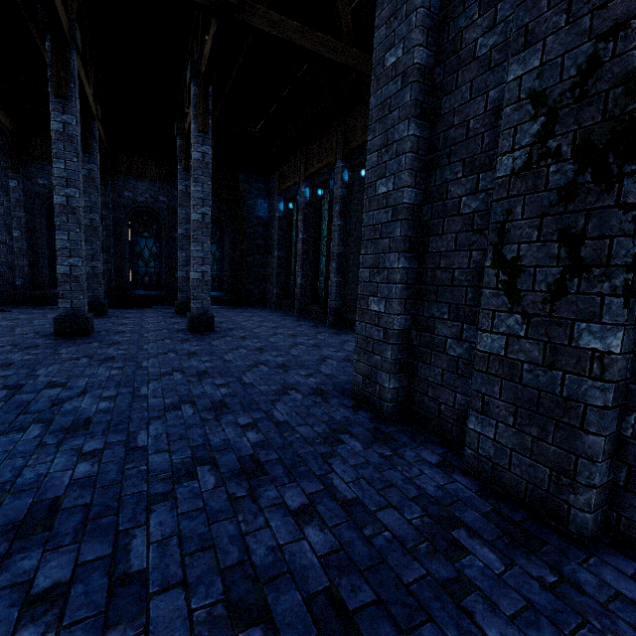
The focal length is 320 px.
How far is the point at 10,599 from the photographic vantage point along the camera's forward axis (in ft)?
5.44

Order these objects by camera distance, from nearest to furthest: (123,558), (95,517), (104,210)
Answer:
(123,558) < (95,517) < (104,210)

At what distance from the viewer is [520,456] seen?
8.41ft

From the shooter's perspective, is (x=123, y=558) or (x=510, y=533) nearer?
(x=123, y=558)

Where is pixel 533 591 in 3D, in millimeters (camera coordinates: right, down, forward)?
(1246, 1586, 1842)

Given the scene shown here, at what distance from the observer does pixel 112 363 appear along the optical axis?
586cm

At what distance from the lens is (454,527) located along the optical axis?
2.30 meters

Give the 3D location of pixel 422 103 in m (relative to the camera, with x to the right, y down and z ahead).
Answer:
(1.19, -2.43, 3.61)

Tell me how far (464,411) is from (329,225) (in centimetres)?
979

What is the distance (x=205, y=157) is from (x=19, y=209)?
385 inches

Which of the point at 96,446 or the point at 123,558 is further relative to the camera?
the point at 96,446

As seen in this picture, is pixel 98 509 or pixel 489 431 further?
pixel 489 431

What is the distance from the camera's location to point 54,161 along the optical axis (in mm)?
7371

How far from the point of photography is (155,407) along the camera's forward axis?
4051mm

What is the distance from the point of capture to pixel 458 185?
11.0ft

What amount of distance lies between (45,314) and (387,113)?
511 inches

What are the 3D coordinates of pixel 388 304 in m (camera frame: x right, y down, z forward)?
(0.87, -0.17, 3.95)

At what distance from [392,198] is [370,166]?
27.5 inches

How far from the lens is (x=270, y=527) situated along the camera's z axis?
2221mm

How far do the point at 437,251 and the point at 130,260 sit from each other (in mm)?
15675

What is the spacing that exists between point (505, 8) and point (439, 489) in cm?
434

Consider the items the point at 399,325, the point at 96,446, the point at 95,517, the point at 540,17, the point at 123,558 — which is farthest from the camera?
the point at 399,325

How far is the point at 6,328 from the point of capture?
851 cm
